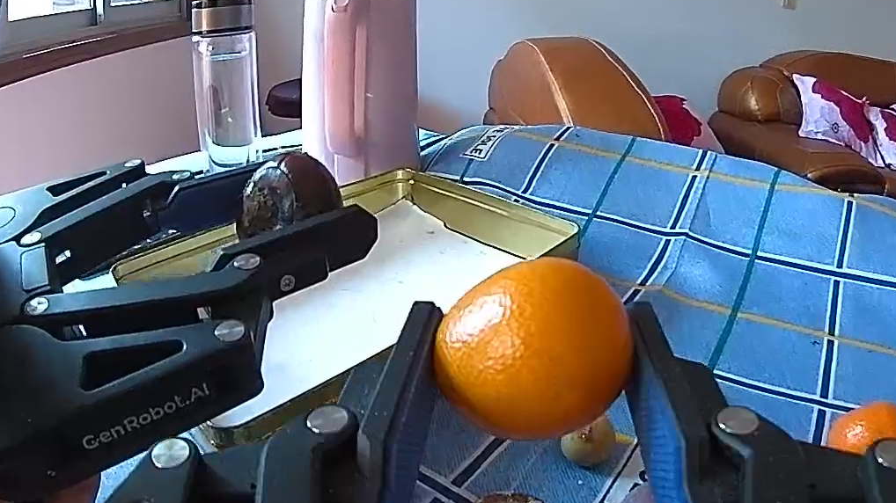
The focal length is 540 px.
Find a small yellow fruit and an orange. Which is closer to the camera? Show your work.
Small yellow fruit: at (587, 447), depth: about 23.2 cm
Orange: at (532, 351), depth: about 9.0 cm
Comparison: 9.0 < 23.2
Closer: orange
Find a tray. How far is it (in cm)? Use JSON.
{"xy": [342, 324], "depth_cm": 33.1}
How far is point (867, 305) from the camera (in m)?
0.361
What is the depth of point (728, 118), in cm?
260.6
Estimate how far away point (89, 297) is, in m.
0.099
